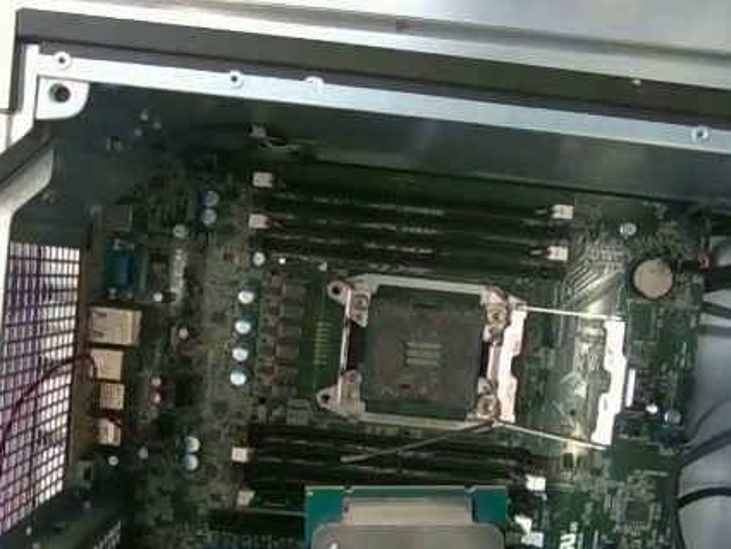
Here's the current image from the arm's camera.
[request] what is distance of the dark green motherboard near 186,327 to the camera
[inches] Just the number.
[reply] 13.4
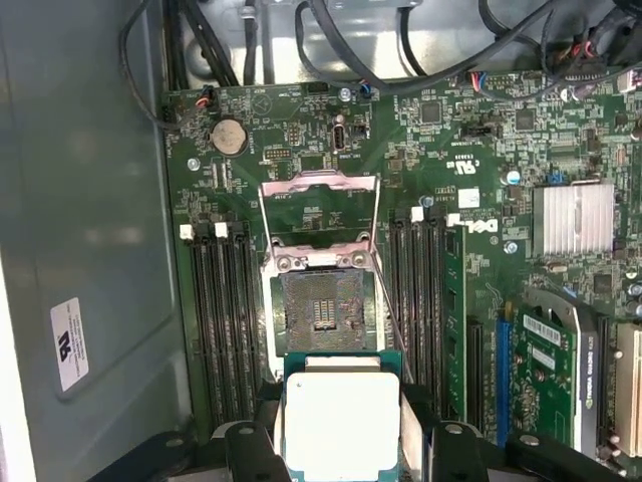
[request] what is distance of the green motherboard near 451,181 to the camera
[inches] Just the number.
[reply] 9.8
